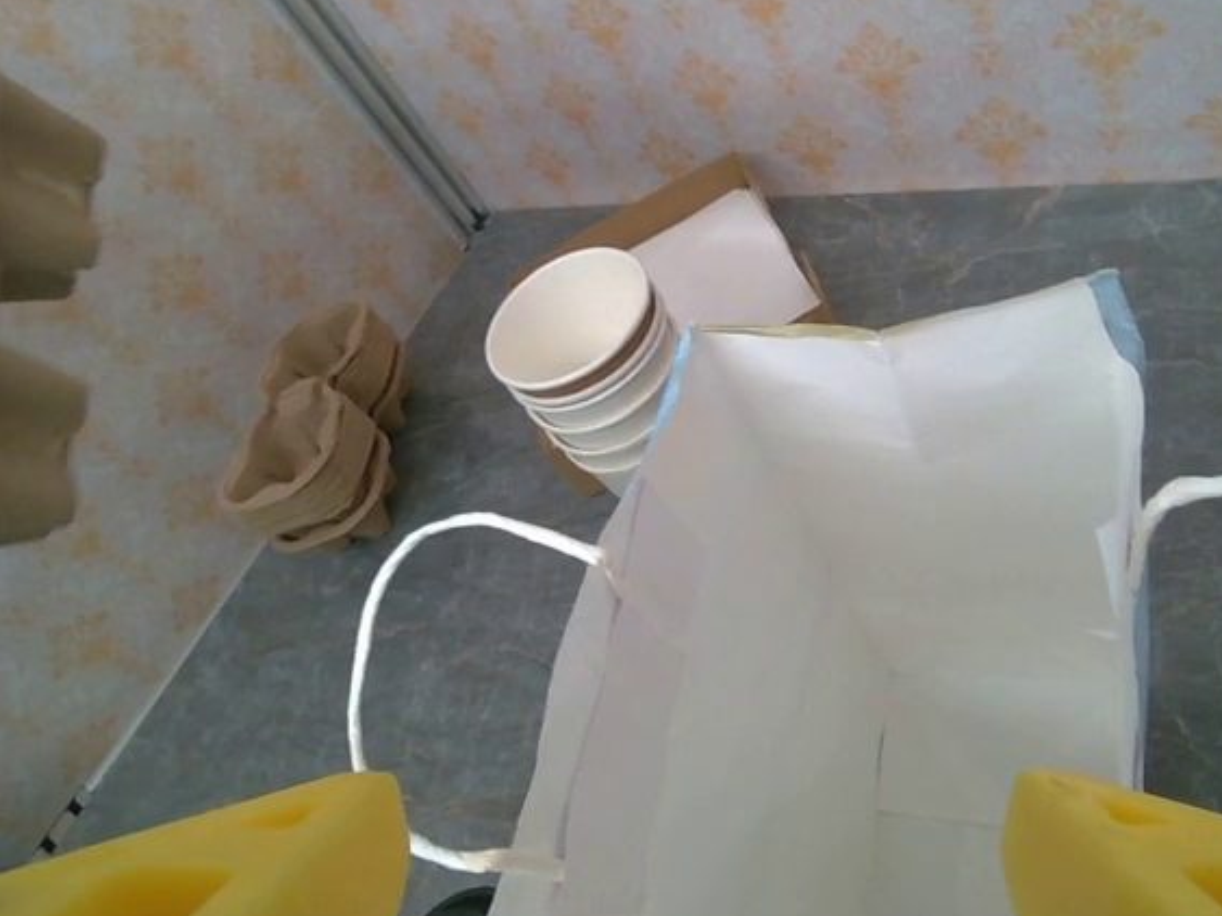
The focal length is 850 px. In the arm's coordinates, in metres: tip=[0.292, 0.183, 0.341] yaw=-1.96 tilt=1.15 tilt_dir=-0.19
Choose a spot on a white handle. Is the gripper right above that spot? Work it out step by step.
White handle: at (498, 860)
Where the gripper would land: below the image
Error right in the image ≈ -0.065 m
Error up in the image ≈ 0.012 m
Image right, in the arm's axes = (cos(yaw), sin(yaw)) = (cos(-1.96), sin(-1.96)) = (-0.379, -0.925)
Image up, in the arm's axes = (-sin(yaw), cos(yaw)) = (0.925, -0.379)
Move = error right * image right + error up * image up = -0.065 * (-0.379, -0.925) + 0.012 * (0.925, -0.379) = (0.036, 0.056) m
Goal = tip + move = (0.292, 0.183) + (0.036, 0.056) = (0.328, 0.239) m
Length of the move = sqrt(0.036^2 + 0.056^2) = 0.067 m
Lined up (within 0.02 m)? 0.067 >= 0.02, so no
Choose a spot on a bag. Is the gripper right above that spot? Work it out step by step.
Bag: at (858, 606)
Where the gripper would land: below the image
Error right in the image ≈ -0.030 m
Error up in the image ≈ 0.151 m
Image right, in the arm's axes = (cos(yaw), sin(yaw)) = (cos(-1.96), sin(-1.96)) = (-0.379, -0.925)
Image up, in the arm's axes = (-sin(yaw), cos(yaw)) = (0.925, -0.379)
Move = error right * image right + error up * image up = -0.030 * (-0.379, -0.925) + 0.151 * (0.925, -0.379) = (0.151, -0.029) m
Goal = tip + move = (0.292, 0.183) + (0.151, -0.029) = (0.443, 0.154) m
Length of the move = sqrt(0.151^2 + (-0.029)^2) = 0.154 m
Lined up (within 0.02 m)? 0.154 >= 0.02, so no
